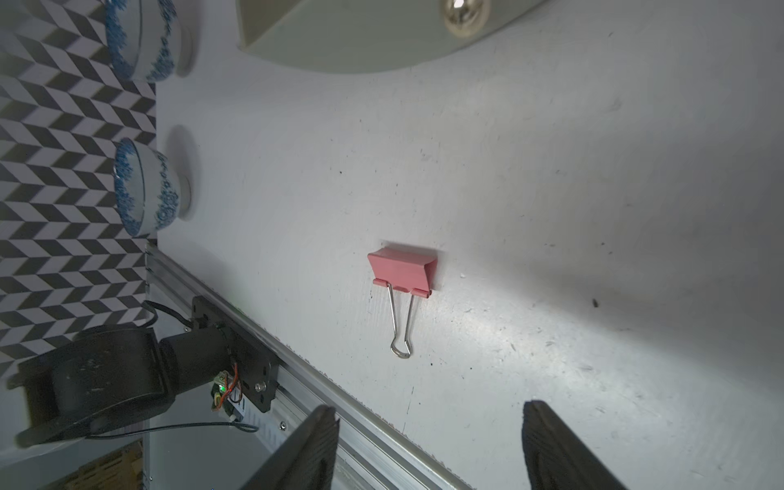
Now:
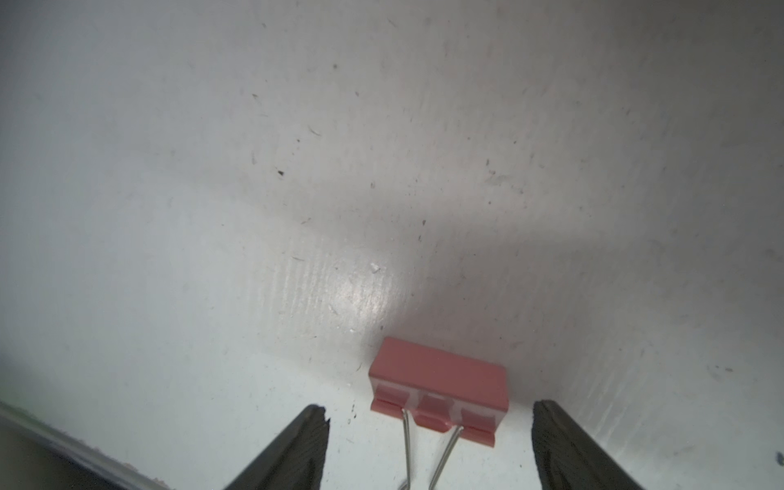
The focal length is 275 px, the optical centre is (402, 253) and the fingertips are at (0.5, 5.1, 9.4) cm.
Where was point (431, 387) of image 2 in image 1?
[394, 263]
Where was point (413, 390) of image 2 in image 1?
[390, 267]
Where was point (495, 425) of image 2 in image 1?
[426, 283]
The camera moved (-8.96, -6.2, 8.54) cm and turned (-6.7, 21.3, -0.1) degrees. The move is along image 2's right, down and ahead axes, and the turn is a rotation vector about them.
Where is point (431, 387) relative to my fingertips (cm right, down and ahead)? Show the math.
Match in image 1: (394, 263)
Lens distortion: small
Corrected for the turn = (394, 263) rotated by (6.7, -21.3, 0.1) degrees = (285, 230)
Disparity in y = 230 − 387 = -157 px
Pixels from centre = 230 − 253 = -23 px
Depth = (focal length × move down − pixels from centre × move ahead) / disparity = (275 × (-6.2) − (-23) × 8.54) / (-157) = (-1705 − (-196.42)) / (-157) = -1508.58 / (-157) = 9.6 cm
Right of the camera ≈ 1.0 cm
Down from the camera ≈ 4.3 cm
Offset = (right, down, depth) − fingertips = (1.0, 4.3, 9.6) − (0.5, 5.1, 9.4) = (0.5, -0.8, 0.2) cm
Would the fingertips close on that exact spot? yes
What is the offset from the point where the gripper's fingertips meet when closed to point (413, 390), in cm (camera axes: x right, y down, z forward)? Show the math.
Match in image 1: (390, 267)
Lens distortion: small
Corrected for the turn = (390, 267) rotated by (6.7, -21.3, 0.1) degrees = (281, 234)
Disparity in y = 234 − 390 = -156 px
Pixels from centre = 234 − 253 = -19 px
Depth = (focal length × move down − pixels from centre × move ahead) / disparity = (275 × (-6.2) − (-19) × 8.54) / (-156) = (-1705 − (-162.26)) / (-156) = -1542.74 / (-156) = 9.9 cm
Right of the camera ≈ 0.3 cm
Down from the camera ≈ 4.6 cm
Offset = (right, down, depth) − fingertips = (0.3, 4.6, 9.9) − (0.5, 5.1, 9.4) = (-0.2, -0.5, 0.5) cm
Would the fingertips close on that exact spot? maybe
